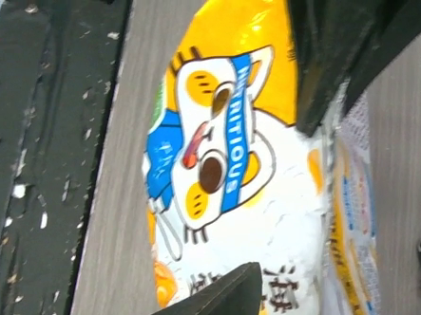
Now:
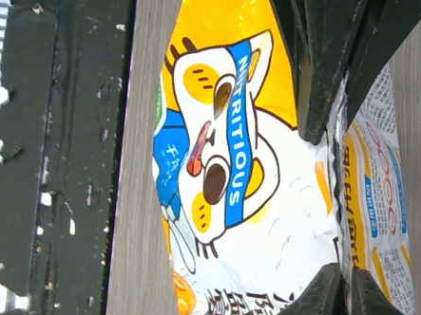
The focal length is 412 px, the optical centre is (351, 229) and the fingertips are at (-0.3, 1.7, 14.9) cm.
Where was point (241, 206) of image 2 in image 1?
[238, 193]
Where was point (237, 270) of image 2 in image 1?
[226, 252]
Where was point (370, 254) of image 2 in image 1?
[347, 243]
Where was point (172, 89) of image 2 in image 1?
[173, 91]
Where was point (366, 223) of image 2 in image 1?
[343, 216]
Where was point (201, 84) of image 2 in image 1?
[202, 89]
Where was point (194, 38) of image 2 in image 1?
[201, 47]
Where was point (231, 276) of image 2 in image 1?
[219, 259]
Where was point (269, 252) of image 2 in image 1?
[262, 231]
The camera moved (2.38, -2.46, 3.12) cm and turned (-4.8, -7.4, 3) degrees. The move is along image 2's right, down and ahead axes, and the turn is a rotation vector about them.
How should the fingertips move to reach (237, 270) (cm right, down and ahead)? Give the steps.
Same point in image 1: (226, 252)
Lens distortion: small
With the camera's turn undone = (226, 252) rotated by (4.8, 7.4, -3) degrees = (283, 222)
Parallax in y = 222 - 270 = -48 px
Pixels from centre = 222 - 229 = -7 px
Depth = (focal length * move down - pixels from centre * move ahead) / parallax = (412 * (-2.46) - (-7) * 3.12) / (-48) = (-1013.52 - (-21.84)) / (-48) = -991.68 / (-48) = 20.7 cm
Right of the camera = (x - centre x) * depth / focal length = (237 - 351) * 20.7 / 412 = -5.7 cm
Down from the camera = (y - centre y) * depth / focal length = (270 - 229) * 20.7 / 412 = 2.1 cm
Offset = (right, down, depth) - fingertips = (-5.7, 2.1, 20.7) - (-0.3, 1.7, 14.9) = (-5.4, 0.4, 5.8) cm
Between the fingers? no
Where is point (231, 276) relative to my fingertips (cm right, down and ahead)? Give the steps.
Same point in image 1: (219, 259)
Lens distortion: small
With the camera's turn undone = (219, 259) rotated by (4.8, 7.4, -3) degrees = (277, 229)
Parallax in y = 229 - 276 = -47 px
Pixels from centre = 229 - 229 = 0 px
Depth = (focal length * move down - pixels from centre * move ahead) / parallax = (412 * (-2.46) - 0 * 3.12) / (-47) = (-1013.52 - 0) / (-47) = -1013.52 / (-47) = 21.6 cm
Right of the camera = (x - centre x) * depth / focal length = (231 - 351) * 21.6 / 412 = -6.3 cm
Down from the camera = (y - centre y) * depth / focal length = (276 - 229) * 21.6 / 412 = 2.5 cm
Offset = (right, down, depth) - fingertips = (-6.3, 2.5, 21.6) - (-0.3, 1.7, 14.9) = (-6.0, 0.8, 6.7) cm
Between the fingers? no
